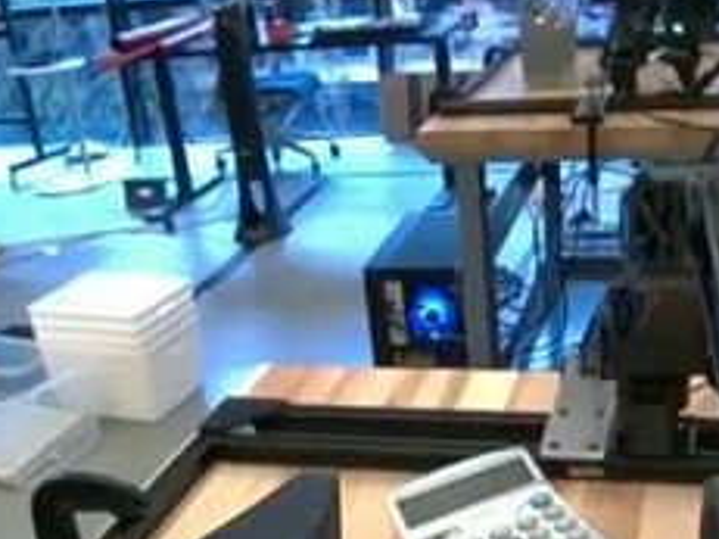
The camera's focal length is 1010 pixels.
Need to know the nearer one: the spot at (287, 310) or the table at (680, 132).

table at (680, 132)

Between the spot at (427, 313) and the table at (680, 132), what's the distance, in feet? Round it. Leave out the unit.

3

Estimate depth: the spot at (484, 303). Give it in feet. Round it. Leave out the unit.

7

